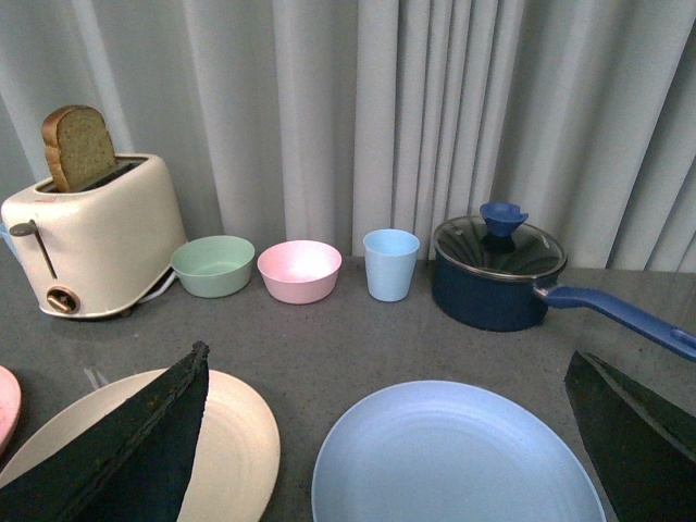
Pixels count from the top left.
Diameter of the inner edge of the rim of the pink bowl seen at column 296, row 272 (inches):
4.1
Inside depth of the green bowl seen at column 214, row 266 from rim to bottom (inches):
1.4
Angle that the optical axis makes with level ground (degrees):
30
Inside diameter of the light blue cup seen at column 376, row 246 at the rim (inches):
2.8
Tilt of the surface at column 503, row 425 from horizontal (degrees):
33
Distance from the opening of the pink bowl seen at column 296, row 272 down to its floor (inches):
1.4
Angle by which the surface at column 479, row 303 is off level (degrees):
86
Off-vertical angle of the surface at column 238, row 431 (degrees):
71
